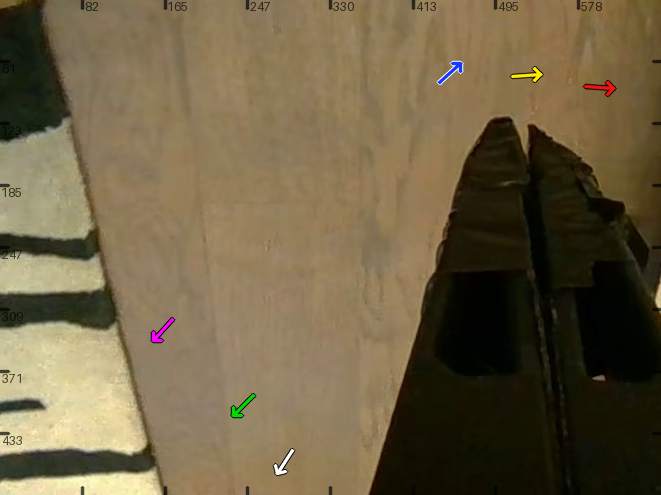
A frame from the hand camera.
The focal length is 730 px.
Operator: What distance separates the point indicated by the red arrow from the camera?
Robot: Seen from the camera, the point indicated by the red arrow lies at a depth of 56.6 cm.
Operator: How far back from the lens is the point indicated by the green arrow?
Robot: The distance from the camera to the point indicated by the green arrow is 75.6 cm.
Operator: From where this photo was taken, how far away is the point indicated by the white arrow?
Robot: Measured from the camera, the point indicated by the white arrow is 80.6 cm away.
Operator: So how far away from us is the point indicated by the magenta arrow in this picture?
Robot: The image puts the point indicated by the magenta arrow at a depth of 70.1 cm.
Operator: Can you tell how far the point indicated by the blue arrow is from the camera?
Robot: The range from the camera to the point indicated by the blue arrow is 55.4 cm.
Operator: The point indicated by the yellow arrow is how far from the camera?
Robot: The point indicated by the yellow arrow sits 56.0 cm from the camera.
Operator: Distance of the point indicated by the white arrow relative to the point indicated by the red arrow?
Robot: The distance of the point indicated by the red arrow from the point indicated by the white arrow is about 52.7 cm.
